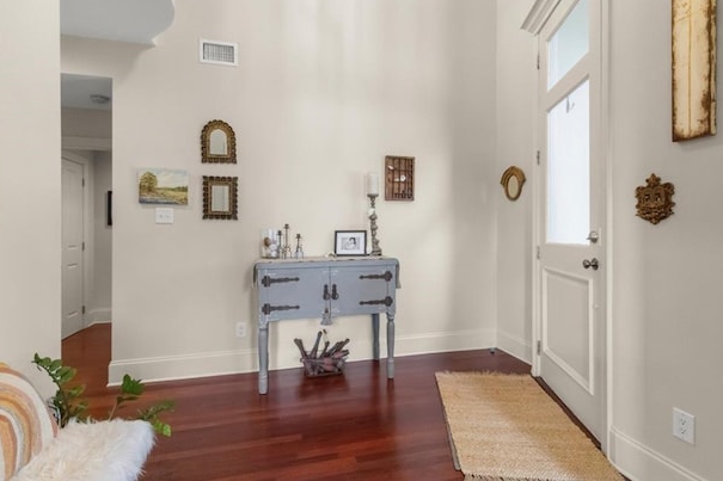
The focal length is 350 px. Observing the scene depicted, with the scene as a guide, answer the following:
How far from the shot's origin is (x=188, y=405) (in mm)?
2249

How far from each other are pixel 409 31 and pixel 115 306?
3.30 metres

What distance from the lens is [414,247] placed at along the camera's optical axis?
10.5ft

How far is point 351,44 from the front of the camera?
3.00 meters

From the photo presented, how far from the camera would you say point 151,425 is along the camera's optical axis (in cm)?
130

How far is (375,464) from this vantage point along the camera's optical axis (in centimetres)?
168

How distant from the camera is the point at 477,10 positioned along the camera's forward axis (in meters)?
3.34

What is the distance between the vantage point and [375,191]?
295 centimetres

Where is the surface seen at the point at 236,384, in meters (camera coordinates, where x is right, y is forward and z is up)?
(-0.92, 2.56, -1.06)

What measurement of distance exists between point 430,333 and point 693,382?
6.64 feet

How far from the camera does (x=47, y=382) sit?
1417 mm

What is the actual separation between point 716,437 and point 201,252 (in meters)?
2.95

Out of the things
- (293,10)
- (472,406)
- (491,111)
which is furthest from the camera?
(491,111)

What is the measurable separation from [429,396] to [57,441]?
1965 millimetres

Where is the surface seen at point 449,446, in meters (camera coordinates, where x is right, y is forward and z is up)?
(0.46, 1.83, -1.07)

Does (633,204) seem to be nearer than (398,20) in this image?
Yes

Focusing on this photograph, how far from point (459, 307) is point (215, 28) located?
3.13 meters

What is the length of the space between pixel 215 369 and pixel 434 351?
188 cm

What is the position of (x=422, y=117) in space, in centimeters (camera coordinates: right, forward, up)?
(55, 321, 112)

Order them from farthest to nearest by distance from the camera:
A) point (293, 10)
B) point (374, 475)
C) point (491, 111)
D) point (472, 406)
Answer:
point (491, 111)
point (293, 10)
point (472, 406)
point (374, 475)

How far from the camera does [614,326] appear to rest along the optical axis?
173cm

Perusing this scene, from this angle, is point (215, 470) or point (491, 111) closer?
point (215, 470)

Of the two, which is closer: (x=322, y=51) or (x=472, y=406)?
(x=472, y=406)
